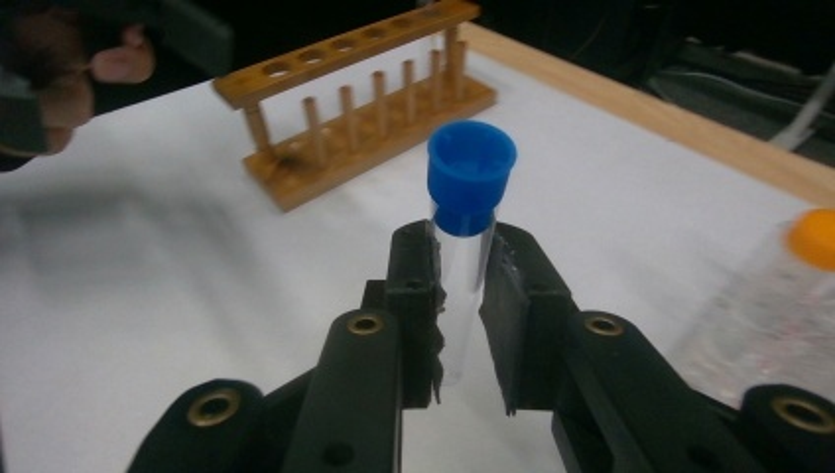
[request] Give me the depth of the wooden rack. Report lengths in cm.
[reply] 34.5
[request] Longest visible extent of the blue cap in cm?
[reply] 1.9
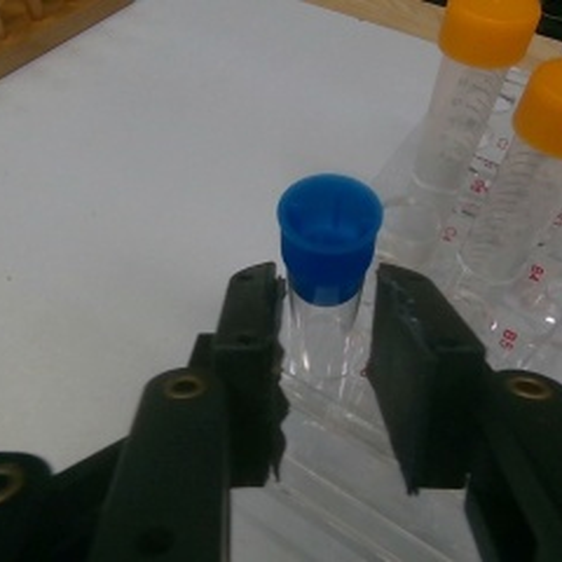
[request] Give me the depth of the blue cap near <329, 211>. Report lengths in cm.
[reply] 7.1
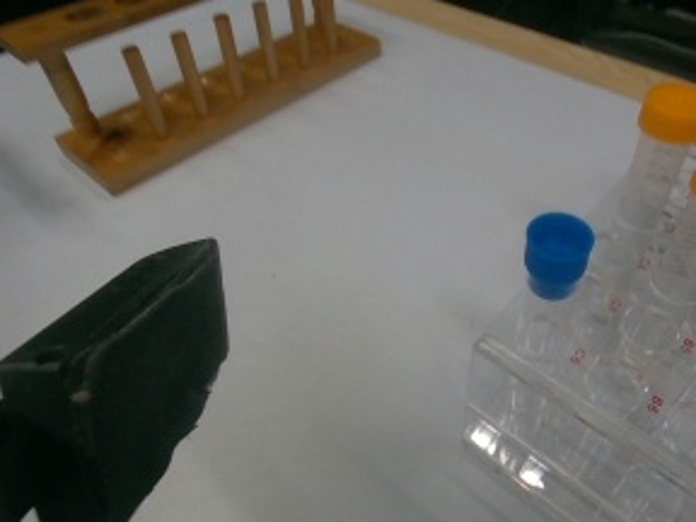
[request] Give me the depth of the blue cap near <561, 238>. Report lengths in cm.
[reply] 12.9
